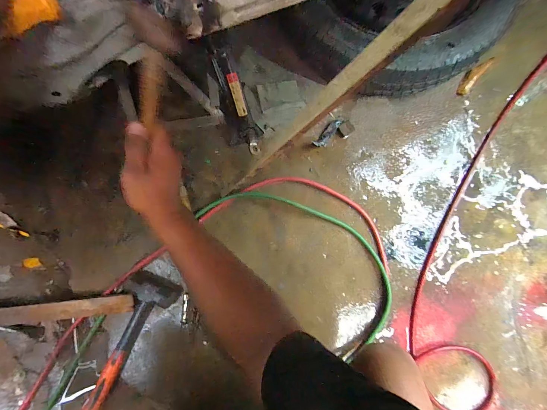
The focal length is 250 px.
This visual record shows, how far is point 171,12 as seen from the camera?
291 millimetres

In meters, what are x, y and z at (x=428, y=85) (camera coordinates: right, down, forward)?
(0.417, -0.322, 0.674)

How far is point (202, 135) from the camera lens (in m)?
0.709

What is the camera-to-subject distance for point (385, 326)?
673 mm

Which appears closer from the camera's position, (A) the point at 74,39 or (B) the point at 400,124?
(A) the point at 74,39

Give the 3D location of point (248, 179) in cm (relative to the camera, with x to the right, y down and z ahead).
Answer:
(-7.2, -7.4, 71.2)

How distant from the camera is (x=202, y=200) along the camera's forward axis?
70.9cm

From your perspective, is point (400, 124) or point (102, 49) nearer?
point (102, 49)

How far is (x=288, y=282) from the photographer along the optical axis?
685 millimetres

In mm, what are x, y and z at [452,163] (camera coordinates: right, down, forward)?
(486, -112, 679)

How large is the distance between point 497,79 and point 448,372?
32.79 inches

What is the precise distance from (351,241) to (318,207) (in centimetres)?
13.0

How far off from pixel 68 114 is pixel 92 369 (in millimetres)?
662

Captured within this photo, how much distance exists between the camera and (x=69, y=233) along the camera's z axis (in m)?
0.702

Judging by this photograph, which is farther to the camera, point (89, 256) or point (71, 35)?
point (89, 256)

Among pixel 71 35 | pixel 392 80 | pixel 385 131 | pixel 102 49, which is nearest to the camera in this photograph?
pixel 71 35

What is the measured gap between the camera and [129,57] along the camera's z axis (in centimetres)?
31.4

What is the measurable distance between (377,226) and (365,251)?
77 millimetres

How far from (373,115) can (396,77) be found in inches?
4.35

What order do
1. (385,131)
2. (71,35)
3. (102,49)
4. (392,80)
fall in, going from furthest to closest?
1. (385,131)
2. (392,80)
3. (102,49)
4. (71,35)

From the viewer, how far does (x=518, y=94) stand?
685 millimetres

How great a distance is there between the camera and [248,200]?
2.256ft

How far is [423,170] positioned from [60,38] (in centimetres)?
76.6
